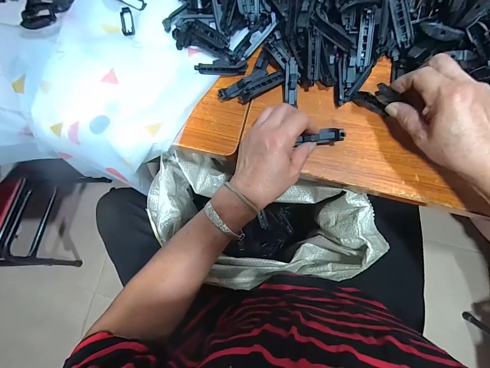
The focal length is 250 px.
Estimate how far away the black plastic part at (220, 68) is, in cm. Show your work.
Opposite edges: (194, 67), (246, 68)
Actual size: about 7.7 cm
Size in pixels = sqrt((246 - 194)^2 + (68 - 67)^2) = 52 px
Distance from the camera = focal length * actual size / size in pixels = 250 * 7.7 / 52 = 37.0 cm
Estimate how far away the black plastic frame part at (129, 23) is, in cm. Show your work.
Opposite edges: (126, 6), (129, 36)
Actual size: about 4.7 cm
Size in pixels = sqrt((129 - 126)^2 + (36 - 6)^2) = 30 px
Distance from the camera = focal length * actual size / size in pixels = 250 * 4.7 / 30 = 39.2 cm
